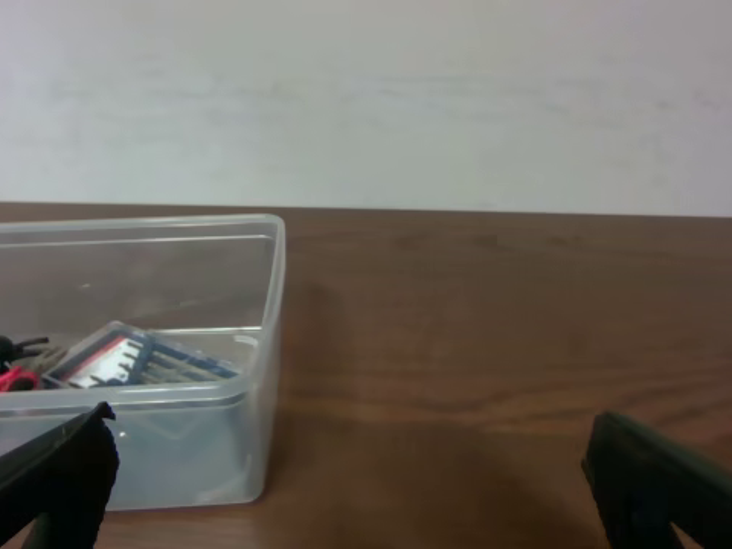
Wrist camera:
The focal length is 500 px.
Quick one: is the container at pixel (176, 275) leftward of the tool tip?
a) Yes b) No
a
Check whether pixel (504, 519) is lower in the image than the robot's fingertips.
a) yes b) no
a
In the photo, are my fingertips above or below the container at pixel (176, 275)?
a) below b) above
a
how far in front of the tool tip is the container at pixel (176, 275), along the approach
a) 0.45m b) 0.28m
b
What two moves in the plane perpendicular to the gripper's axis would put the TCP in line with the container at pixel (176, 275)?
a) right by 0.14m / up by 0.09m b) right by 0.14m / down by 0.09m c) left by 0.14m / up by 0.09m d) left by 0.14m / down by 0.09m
d
